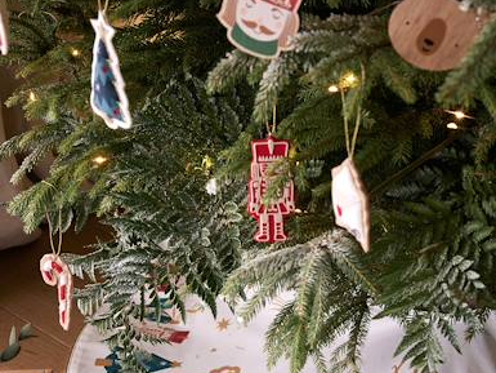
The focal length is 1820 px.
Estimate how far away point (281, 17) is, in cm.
149.2
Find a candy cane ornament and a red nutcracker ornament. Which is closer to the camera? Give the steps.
Candy cane ornament: pixel (61, 282), depth ≈ 191.9 cm
Red nutcracker ornament: pixel (262, 186), depth ≈ 170.0 cm
Comparison: 170.0 < 191.9
Closer: red nutcracker ornament
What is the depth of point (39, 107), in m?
1.815
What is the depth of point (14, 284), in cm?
232.5
